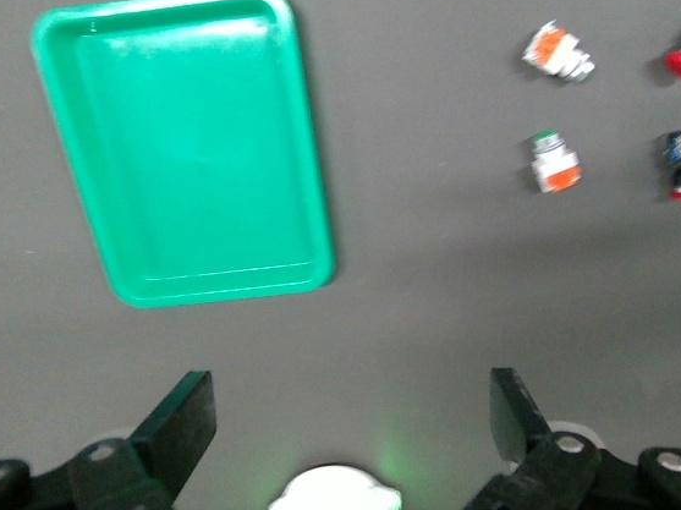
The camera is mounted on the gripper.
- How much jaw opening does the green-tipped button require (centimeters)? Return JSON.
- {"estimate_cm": 4.7}
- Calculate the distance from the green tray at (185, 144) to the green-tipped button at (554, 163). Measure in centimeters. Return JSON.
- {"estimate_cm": 40.8}
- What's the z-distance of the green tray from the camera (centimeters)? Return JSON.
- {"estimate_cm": 53.0}
